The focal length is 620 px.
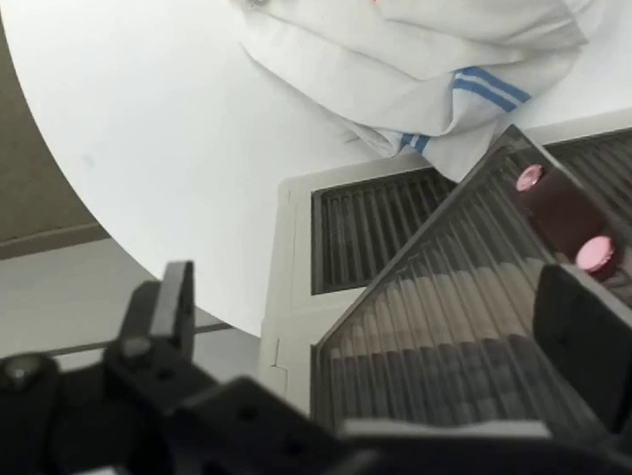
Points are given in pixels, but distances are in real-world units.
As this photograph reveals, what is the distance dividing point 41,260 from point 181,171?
0.981 m

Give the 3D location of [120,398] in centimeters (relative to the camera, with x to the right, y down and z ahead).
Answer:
(-3.5, 2.9, 10.8)

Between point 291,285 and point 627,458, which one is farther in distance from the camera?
point 291,285

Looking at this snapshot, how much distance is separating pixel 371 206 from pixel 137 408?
53.5cm

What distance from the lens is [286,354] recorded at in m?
0.440

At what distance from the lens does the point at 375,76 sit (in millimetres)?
608

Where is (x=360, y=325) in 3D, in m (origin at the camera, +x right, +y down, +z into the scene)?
(0.030, 0.061, 0.445)

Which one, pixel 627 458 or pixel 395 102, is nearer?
pixel 627 458

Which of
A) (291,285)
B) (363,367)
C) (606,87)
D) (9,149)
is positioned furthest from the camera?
(9,149)

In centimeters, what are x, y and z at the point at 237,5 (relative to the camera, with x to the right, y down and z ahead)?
(-8.1, -23.9, 63.0)

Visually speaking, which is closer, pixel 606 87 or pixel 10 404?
pixel 10 404

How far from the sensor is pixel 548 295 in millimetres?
164

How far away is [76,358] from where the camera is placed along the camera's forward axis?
110.5 cm

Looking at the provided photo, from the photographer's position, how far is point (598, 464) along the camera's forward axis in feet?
0.296

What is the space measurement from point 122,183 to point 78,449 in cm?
66.3

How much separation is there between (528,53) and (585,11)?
59mm

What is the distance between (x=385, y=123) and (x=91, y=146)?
1.146 ft

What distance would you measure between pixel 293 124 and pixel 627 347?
591mm

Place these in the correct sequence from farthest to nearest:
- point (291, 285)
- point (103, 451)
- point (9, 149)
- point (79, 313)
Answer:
point (9, 149)
point (79, 313)
point (291, 285)
point (103, 451)

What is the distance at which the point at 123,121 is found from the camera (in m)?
0.699

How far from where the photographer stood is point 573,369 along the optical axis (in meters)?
0.152

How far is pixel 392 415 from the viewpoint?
378 mm

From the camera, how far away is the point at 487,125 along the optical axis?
0.639m
